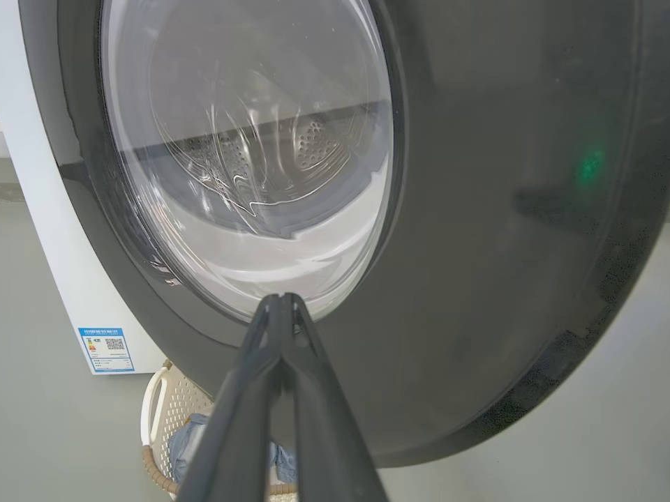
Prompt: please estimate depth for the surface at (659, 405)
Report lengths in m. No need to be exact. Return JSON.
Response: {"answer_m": 0.69}

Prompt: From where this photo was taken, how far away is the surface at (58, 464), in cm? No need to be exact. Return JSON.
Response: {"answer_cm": 42}

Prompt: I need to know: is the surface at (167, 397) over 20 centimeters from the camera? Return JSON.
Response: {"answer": true}

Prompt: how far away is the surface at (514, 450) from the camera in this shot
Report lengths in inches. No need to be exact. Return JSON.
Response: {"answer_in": 22}

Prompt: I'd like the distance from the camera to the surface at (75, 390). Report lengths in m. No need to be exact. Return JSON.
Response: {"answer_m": 0.52}

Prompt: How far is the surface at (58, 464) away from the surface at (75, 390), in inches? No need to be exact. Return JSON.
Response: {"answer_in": 5}

